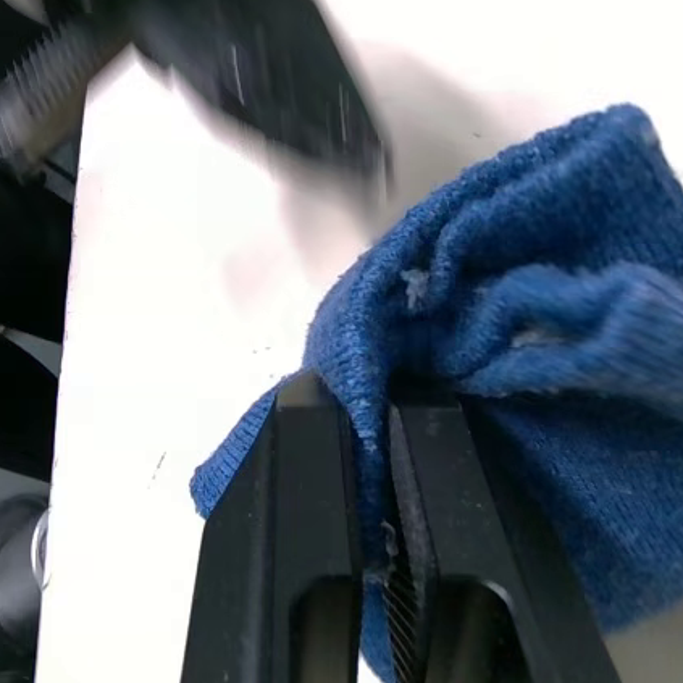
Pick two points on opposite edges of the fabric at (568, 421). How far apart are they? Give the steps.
True span ~ 6.3 cm
Opposite edges: (446, 187), (665, 606)
Apparent span = sqrt((665 - 446)**2 + (606 - 187)**2) = 473 px
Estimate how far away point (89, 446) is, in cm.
19.4
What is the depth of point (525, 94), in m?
0.173
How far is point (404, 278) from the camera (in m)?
0.083
